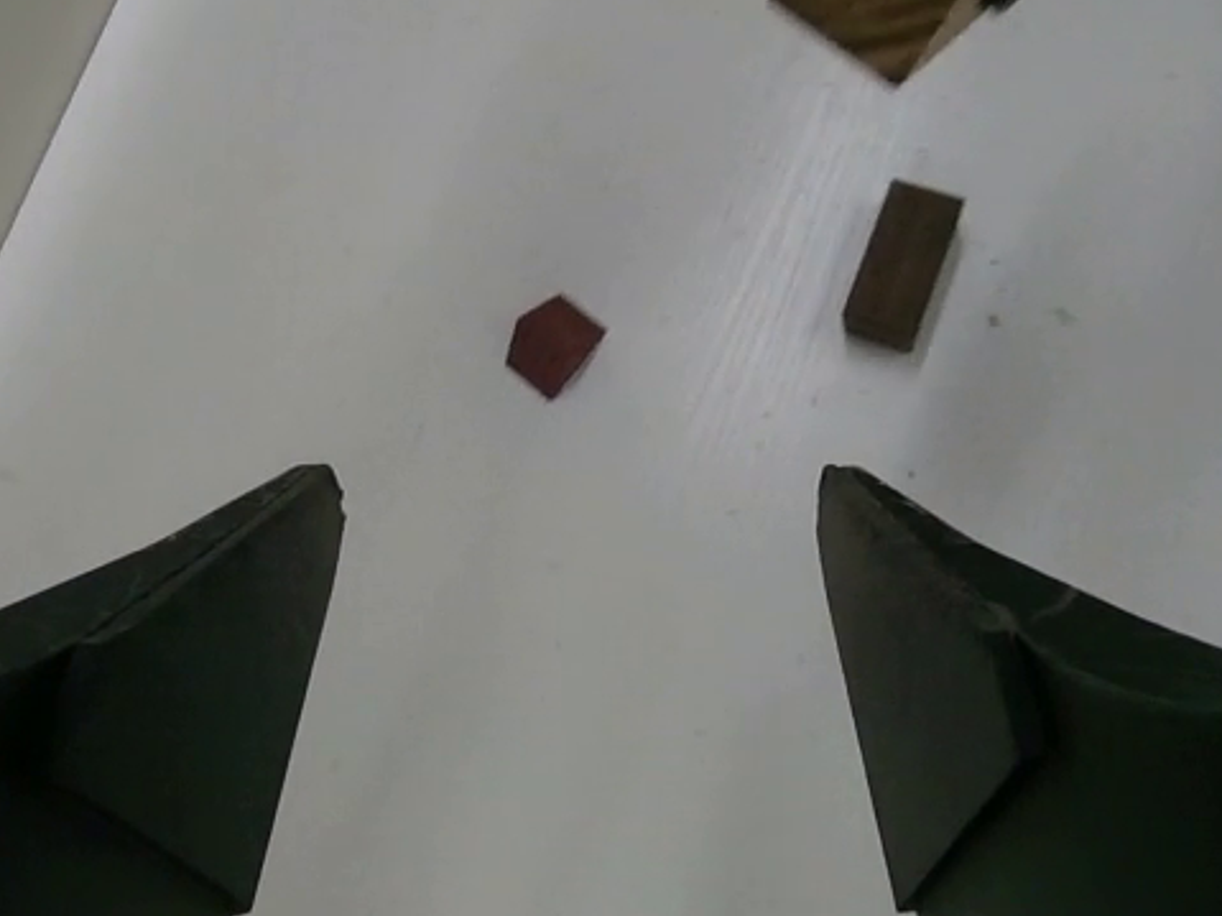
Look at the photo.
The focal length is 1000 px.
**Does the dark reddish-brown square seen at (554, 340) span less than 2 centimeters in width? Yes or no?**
no

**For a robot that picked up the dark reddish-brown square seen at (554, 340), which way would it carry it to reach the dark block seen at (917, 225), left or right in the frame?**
right

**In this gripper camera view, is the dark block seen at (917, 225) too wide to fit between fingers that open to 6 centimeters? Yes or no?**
no

